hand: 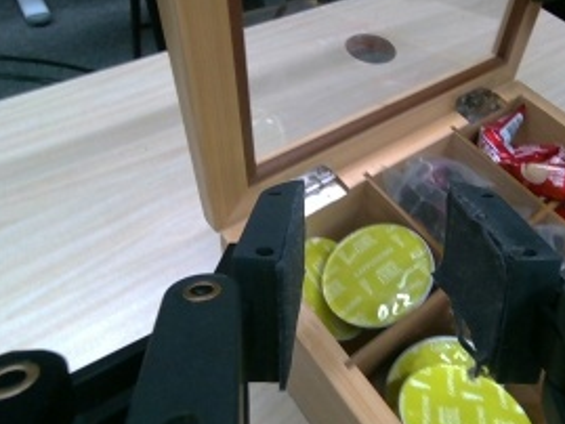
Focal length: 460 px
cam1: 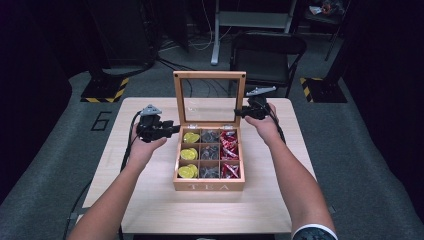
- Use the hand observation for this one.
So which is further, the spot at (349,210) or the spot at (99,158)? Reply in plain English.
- The spot at (99,158), it's more distant.
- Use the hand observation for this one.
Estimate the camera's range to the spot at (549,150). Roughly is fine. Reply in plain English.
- The camera is 11 inches from the spot at (549,150).
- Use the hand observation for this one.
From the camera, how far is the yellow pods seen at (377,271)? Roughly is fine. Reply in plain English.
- 8 inches or so.
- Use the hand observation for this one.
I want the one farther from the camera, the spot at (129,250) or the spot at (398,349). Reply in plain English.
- The spot at (129,250).
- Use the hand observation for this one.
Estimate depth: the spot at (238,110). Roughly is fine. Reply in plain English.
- The depth is 7 inches.
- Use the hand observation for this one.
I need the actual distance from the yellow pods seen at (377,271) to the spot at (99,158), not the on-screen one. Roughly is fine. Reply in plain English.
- My estimate is 9 inches.
